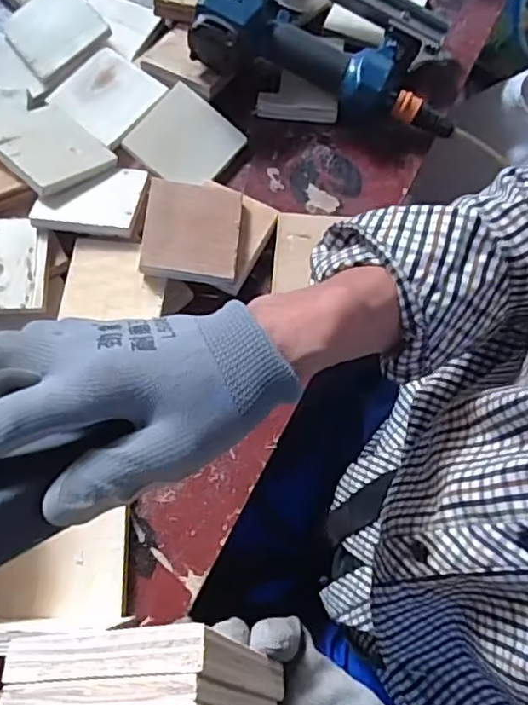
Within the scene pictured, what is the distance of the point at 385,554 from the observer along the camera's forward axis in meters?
0.37

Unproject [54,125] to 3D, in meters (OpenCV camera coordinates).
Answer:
(-0.202, -0.214, 0.576)

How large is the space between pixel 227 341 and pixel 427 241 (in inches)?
5.04

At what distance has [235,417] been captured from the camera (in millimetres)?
272

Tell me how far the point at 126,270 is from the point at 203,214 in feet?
0.28

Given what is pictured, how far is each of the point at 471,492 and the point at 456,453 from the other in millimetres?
39

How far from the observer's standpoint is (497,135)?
29.30 inches

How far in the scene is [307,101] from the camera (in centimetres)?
61.1

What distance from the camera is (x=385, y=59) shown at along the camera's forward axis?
1.983 feet

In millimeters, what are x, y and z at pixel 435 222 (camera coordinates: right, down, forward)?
(93, -70, 338)

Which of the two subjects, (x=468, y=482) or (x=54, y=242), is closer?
(x=468, y=482)

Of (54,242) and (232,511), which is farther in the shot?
(54,242)

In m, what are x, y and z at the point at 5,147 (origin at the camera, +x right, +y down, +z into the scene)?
(-0.235, -0.183, 0.543)

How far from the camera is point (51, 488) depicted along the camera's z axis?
10.35 inches

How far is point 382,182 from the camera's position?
0.61m

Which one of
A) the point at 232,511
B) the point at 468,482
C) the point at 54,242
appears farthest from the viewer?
the point at 54,242

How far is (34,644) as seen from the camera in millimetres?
235

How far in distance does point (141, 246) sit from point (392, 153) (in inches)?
10.74

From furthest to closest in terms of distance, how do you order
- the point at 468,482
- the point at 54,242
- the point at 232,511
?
the point at 54,242
the point at 232,511
the point at 468,482

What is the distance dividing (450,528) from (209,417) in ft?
0.51

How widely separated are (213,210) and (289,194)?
0.09m

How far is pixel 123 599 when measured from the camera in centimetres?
46.4
